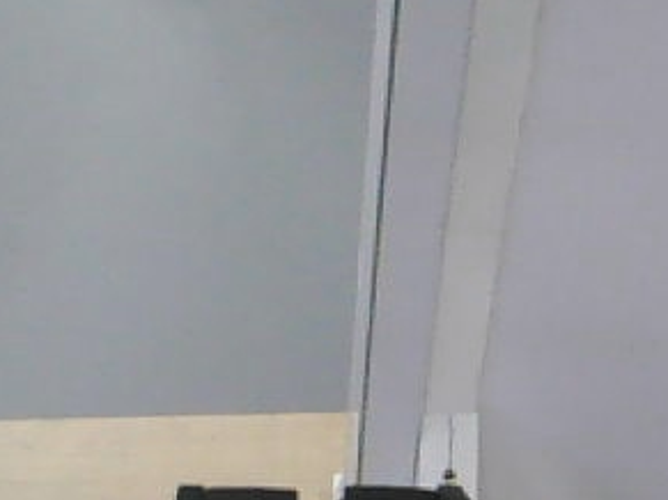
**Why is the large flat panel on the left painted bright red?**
The large flat panel on the left isn't red; it's a plain grey.

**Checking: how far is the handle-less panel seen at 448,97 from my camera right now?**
The depth is 1.7 feet.

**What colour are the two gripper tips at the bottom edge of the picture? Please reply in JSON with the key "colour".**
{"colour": "black"}

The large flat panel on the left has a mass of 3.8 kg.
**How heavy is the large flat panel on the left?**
The large flat panel on the left has a mass of 3.8 kg.

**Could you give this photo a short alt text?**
Plain grey panels beside a pale upright frame

